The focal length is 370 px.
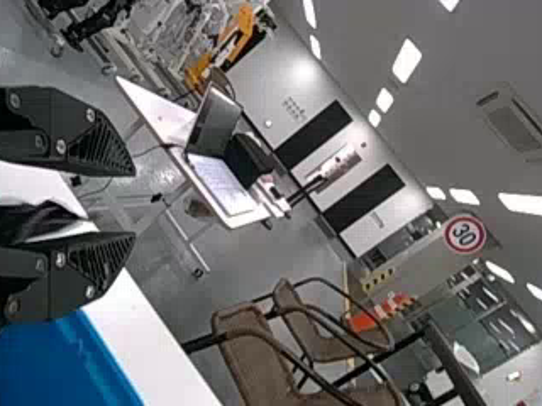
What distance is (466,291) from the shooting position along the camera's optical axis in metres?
9.722

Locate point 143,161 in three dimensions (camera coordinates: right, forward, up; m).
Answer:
(-0.980, 2.758, 0.317)

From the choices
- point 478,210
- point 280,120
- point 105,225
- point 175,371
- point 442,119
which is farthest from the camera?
point 280,120

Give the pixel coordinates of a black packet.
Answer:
(14, 220)

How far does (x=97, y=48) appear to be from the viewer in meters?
3.274

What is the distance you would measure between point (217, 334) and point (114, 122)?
214.0 cm

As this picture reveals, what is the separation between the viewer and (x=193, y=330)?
1.880m

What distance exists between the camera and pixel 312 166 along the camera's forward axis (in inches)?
359.90

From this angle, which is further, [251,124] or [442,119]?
[251,124]

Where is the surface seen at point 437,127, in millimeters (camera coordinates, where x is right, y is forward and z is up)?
(2479, 5607, 1127)

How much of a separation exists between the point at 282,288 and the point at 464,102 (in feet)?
12.008

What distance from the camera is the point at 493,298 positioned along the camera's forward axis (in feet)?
31.717

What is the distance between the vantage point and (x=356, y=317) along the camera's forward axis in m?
4.519

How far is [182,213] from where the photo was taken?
8.945 ft

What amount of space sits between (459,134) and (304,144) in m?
4.301

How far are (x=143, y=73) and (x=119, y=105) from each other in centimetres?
135.0

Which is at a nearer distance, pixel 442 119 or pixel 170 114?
pixel 170 114

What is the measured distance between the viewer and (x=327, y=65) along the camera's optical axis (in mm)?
8746
